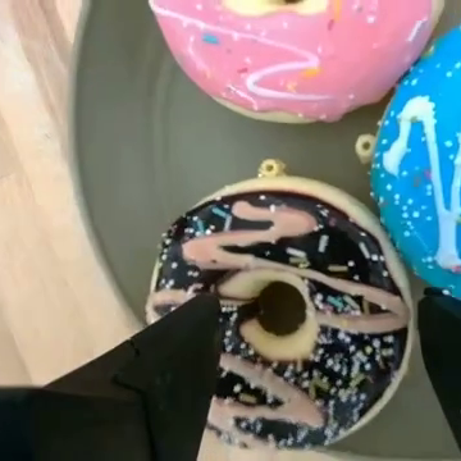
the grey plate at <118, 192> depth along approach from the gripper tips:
47 mm
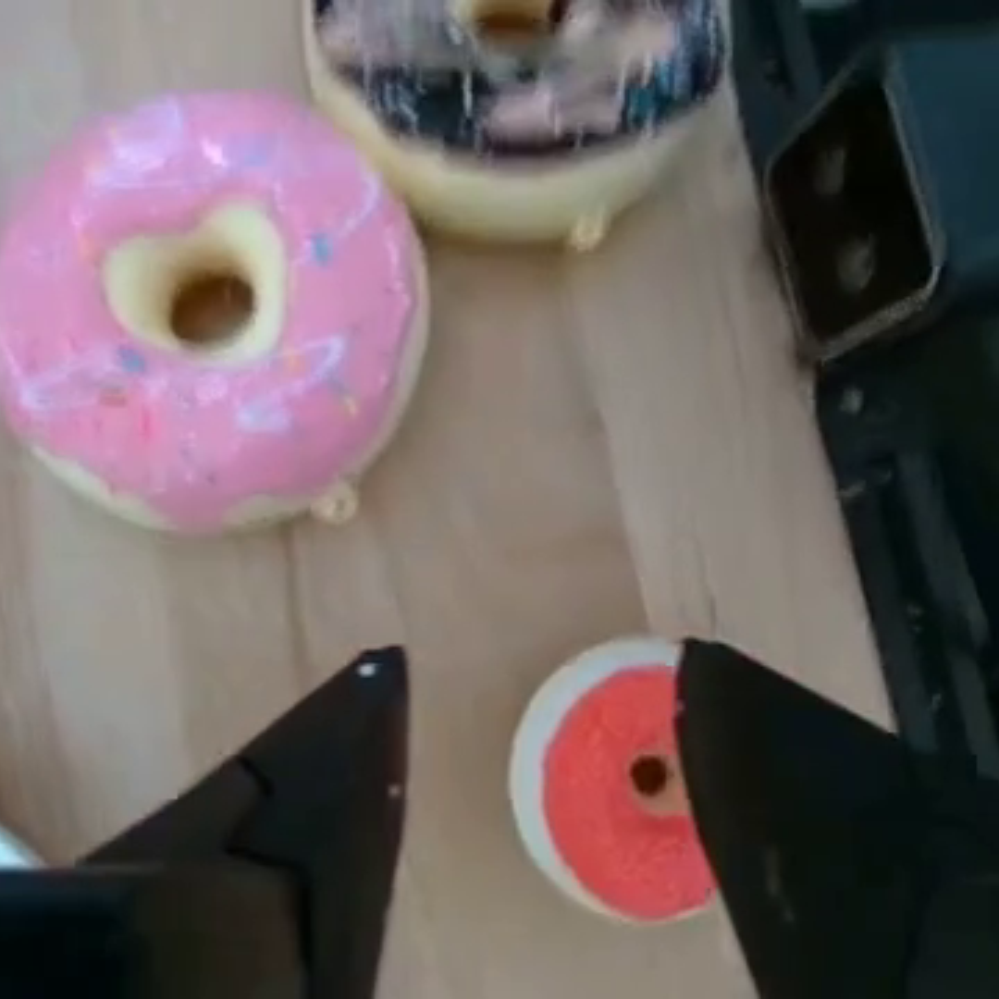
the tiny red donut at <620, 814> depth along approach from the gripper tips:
33 mm
